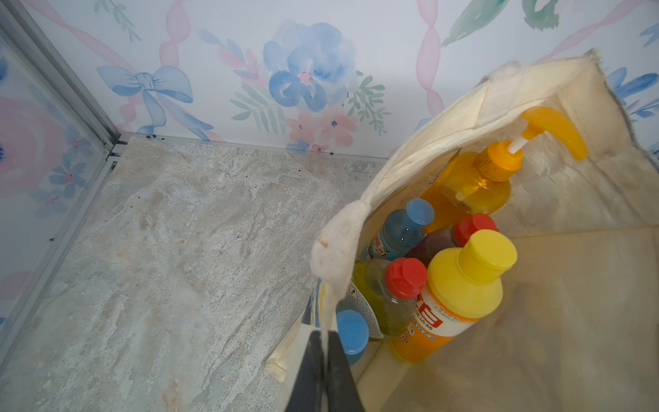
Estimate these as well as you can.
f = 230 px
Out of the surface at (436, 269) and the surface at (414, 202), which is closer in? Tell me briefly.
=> The surface at (436, 269).
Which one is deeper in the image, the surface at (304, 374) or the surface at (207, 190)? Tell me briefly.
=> I think the surface at (207, 190).
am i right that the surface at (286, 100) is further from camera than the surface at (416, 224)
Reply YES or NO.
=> YES
